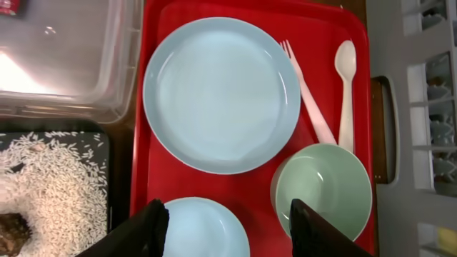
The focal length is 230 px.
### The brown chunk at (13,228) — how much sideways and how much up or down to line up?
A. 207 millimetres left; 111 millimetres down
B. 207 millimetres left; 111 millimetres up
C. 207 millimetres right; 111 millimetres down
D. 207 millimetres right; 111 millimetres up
A

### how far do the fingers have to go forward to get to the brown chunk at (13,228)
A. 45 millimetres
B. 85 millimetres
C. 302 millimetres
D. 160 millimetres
B

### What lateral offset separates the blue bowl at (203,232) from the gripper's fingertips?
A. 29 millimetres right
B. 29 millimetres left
B

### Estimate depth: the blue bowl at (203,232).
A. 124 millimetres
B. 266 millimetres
B

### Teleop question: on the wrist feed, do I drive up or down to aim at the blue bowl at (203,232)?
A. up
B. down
B

